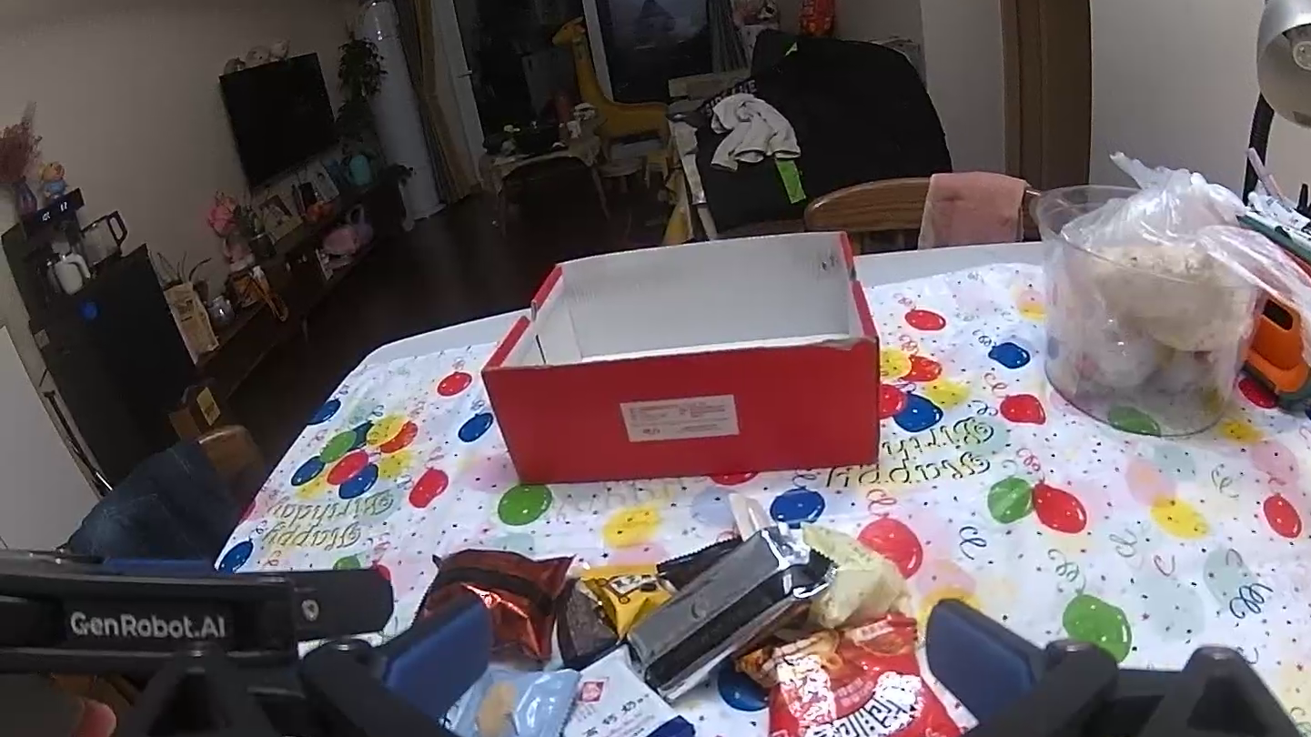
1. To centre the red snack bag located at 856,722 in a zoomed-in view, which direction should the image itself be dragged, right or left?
left
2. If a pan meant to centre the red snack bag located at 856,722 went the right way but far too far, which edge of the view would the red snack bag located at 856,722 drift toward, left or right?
left
